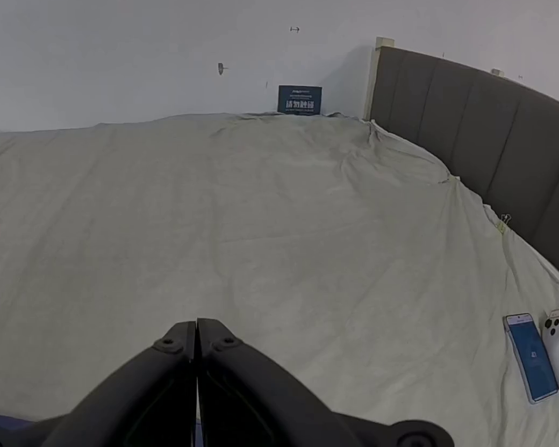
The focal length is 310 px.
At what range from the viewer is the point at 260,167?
2.309 feet

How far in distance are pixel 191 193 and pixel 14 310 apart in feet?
1.27

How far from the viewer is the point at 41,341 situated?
0.28m

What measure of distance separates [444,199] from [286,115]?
63.8 cm

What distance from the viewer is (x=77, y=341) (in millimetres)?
296

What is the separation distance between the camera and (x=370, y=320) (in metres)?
0.40

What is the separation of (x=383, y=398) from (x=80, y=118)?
1.22m

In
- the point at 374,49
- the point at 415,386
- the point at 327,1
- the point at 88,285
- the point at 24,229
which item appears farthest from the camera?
the point at 374,49

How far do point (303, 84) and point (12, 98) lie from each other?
46.06 inches

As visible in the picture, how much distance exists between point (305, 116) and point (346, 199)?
0.55 meters

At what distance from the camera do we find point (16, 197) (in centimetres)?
48.3

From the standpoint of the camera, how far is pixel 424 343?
14.73 inches

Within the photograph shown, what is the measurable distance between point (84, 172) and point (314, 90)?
89.7cm

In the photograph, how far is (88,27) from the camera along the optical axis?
0.76 m

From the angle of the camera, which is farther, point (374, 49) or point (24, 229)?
point (374, 49)

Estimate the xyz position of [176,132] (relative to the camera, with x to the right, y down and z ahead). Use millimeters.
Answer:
(-306, -274, 853)

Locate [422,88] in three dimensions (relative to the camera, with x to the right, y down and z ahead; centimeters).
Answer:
(45.1, -38.1, 81.2)

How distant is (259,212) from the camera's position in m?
0.56

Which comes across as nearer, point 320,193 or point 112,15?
point 320,193

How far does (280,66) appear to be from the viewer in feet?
3.42

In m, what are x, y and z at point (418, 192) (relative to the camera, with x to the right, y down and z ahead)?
(0.325, -0.063, 0.669)

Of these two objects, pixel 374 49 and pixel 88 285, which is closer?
pixel 88 285

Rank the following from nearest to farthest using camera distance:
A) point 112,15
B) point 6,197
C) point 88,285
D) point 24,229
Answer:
point 88,285
point 24,229
point 6,197
point 112,15
